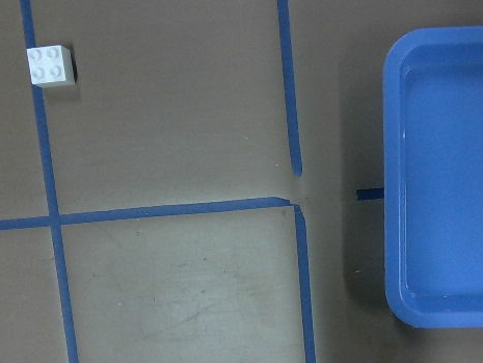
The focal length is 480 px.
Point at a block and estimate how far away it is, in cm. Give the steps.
Pixel: (51, 65)
Edge pixels: (29, 69), (71, 63)
Apparent size = sqrt((71 - 29)^2 + (69 - 63)^2) = 42 px
Real size: about 3.7 cm
Distance from the camera = focal length * real size / apparent size = 480 * 3.7 / 42 = 42.3 cm
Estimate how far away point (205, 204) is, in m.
0.468
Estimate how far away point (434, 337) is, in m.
0.480
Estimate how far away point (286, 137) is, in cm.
46.0
